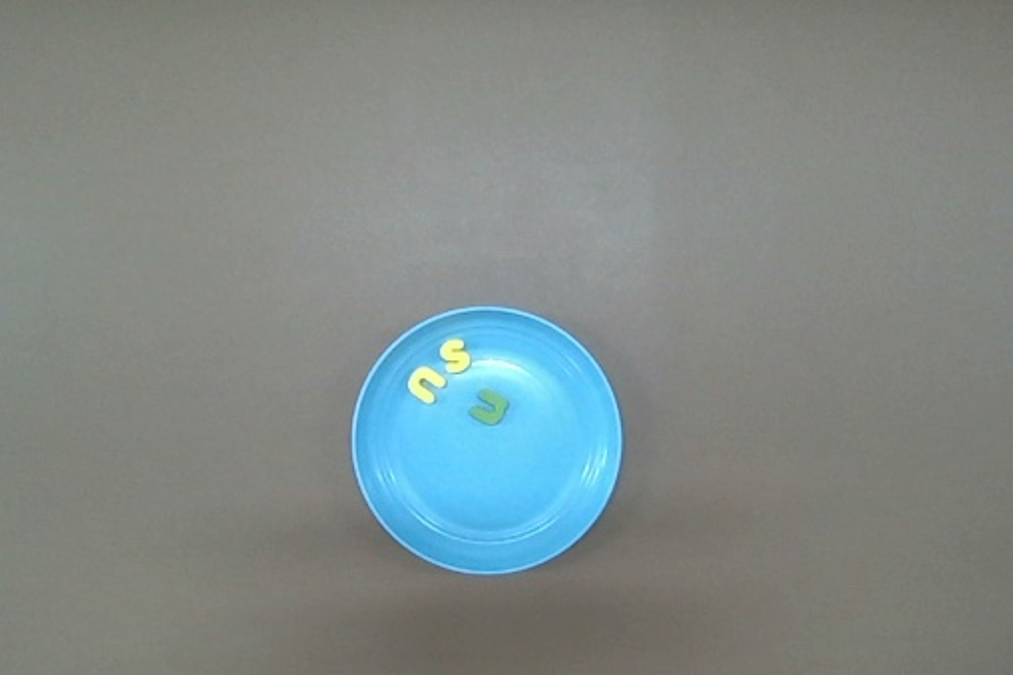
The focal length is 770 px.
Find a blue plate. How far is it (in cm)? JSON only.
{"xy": [488, 437], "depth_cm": 58.2}
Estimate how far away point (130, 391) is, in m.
0.585
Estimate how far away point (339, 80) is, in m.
0.555
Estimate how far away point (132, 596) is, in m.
0.606
